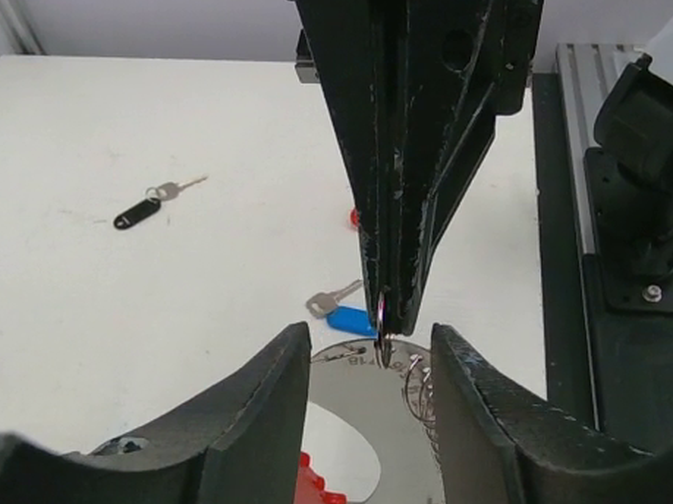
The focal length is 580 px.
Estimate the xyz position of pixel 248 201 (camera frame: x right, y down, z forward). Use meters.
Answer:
(-0.085, -0.049, 0.567)

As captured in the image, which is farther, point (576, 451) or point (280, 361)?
point (280, 361)

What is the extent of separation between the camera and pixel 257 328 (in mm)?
466

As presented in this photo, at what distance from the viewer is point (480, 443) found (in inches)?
3.18

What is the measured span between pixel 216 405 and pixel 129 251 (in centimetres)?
47.7

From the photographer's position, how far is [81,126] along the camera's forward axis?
680 mm

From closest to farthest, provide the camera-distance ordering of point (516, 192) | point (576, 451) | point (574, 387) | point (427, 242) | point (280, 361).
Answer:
point (576, 451) → point (280, 361) → point (427, 242) → point (574, 387) → point (516, 192)

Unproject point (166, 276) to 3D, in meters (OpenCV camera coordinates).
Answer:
(-0.149, 0.022, 0.515)

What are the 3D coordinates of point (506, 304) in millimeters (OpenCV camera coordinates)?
(137, 42, 456)

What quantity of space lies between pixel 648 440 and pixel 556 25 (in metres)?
0.51

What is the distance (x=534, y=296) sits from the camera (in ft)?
1.50

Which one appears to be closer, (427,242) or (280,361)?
(280,361)

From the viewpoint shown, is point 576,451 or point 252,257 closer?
point 576,451

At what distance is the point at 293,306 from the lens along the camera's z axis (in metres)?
0.48

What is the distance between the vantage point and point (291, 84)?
0.70m

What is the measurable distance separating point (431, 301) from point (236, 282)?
0.17m

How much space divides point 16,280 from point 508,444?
550 millimetres

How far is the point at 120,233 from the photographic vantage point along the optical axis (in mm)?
556

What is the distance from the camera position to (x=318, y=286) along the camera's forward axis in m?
0.49

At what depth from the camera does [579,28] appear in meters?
0.68

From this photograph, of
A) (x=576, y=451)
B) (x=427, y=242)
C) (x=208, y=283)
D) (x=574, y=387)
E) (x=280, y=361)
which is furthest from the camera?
(x=208, y=283)

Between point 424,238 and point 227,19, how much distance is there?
2.260 ft
